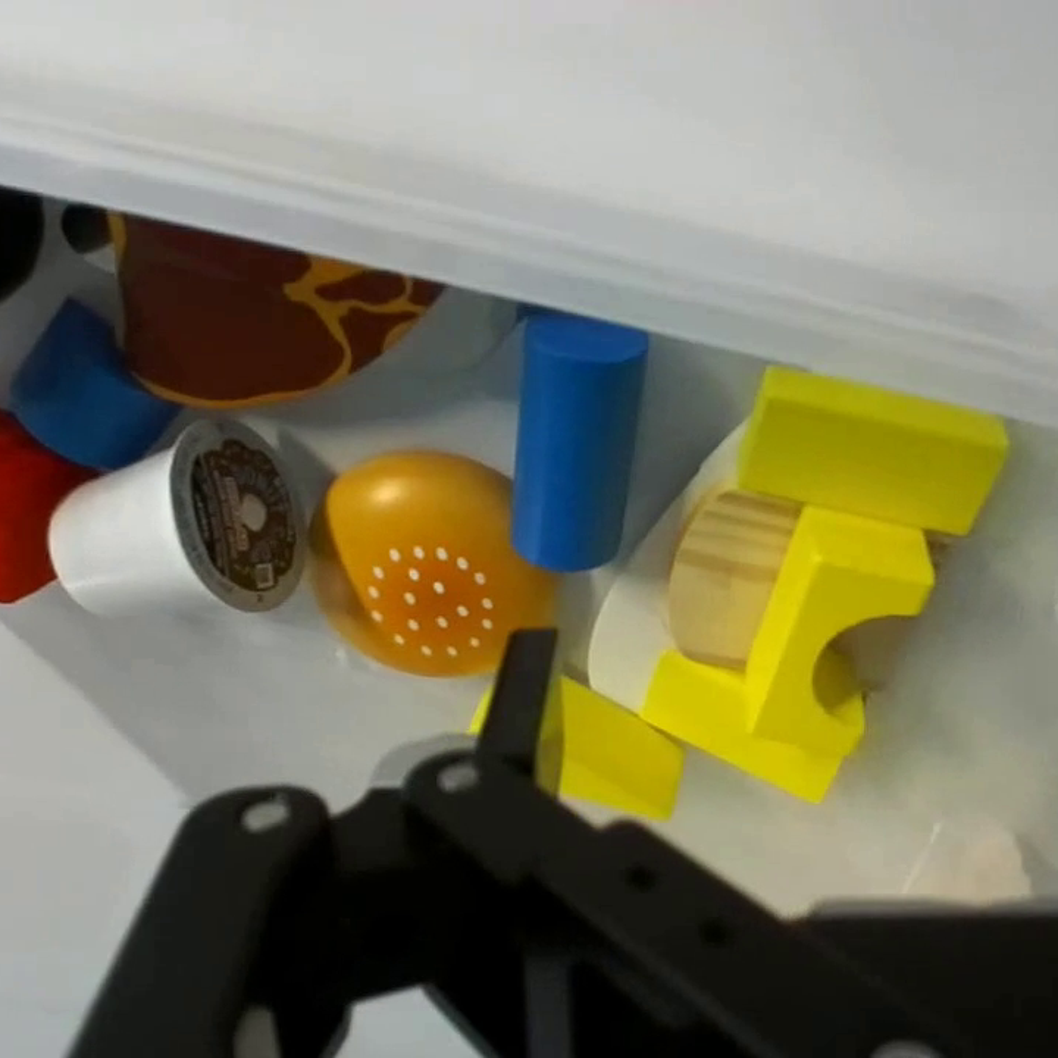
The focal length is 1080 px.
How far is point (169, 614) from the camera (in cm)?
32.8
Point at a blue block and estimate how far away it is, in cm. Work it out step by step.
Pixel: (585, 354)
Edge pixels: (518, 436), (632, 451)
Size in the image = √((632 - 518)² + (451 - 436)²) = 115 px
True size ≈ 2.7 cm
Depth = focal length · true size / size in the image = 1080 · 2.7 / 115 = 25.4 cm
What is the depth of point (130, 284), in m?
0.25
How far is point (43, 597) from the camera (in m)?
0.33
